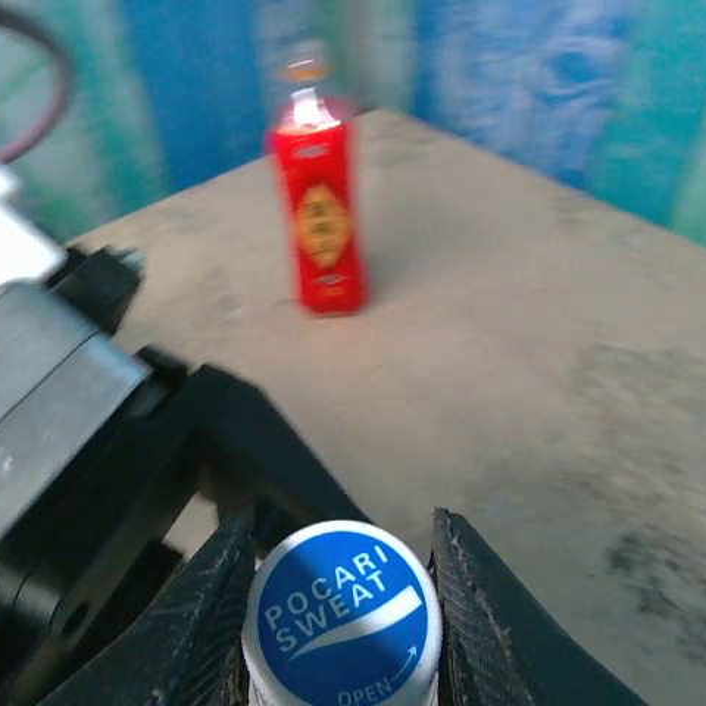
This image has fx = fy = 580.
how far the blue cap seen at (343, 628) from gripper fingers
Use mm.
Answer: 16 millimetres
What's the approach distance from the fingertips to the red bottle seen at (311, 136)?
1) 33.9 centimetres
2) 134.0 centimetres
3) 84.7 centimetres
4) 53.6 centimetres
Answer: 1)
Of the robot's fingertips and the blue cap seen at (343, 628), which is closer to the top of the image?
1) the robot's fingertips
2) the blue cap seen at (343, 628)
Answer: 1)
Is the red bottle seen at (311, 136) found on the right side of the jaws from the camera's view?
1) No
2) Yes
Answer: 1)
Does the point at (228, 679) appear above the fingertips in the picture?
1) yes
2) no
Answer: 2)
